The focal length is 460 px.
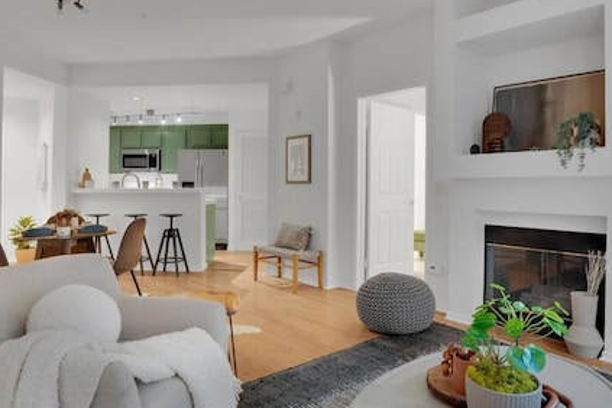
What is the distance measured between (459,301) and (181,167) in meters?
6.56

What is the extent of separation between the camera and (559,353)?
305 cm

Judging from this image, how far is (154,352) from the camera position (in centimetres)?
169

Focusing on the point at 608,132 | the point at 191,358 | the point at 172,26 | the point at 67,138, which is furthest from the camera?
the point at 67,138

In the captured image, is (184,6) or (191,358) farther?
(184,6)

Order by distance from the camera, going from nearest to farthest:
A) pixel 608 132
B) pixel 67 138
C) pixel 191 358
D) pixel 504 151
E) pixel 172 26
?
pixel 191 358 → pixel 608 132 → pixel 504 151 → pixel 172 26 → pixel 67 138

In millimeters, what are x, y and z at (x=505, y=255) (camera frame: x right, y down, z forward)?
(1578, 403, 3609)

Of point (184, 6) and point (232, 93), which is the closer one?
point (184, 6)

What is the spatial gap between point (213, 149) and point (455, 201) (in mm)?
6258

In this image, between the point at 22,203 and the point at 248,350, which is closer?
the point at 248,350

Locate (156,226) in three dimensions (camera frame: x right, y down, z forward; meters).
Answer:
(-1.94, 0.29, 6.12)

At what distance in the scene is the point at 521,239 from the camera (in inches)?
137

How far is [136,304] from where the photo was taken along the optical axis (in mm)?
2109

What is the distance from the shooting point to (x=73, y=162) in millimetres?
6143

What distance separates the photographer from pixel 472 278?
3643mm

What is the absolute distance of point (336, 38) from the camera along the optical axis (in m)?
4.79

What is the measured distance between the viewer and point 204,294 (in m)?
2.91

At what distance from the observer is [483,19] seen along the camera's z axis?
10.8 feet

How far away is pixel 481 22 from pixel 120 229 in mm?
4895

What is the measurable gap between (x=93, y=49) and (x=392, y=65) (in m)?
3.41

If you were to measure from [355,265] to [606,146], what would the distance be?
262cm

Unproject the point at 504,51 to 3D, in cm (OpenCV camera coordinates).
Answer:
(158, -122, 359)

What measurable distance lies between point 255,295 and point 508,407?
3557 mm
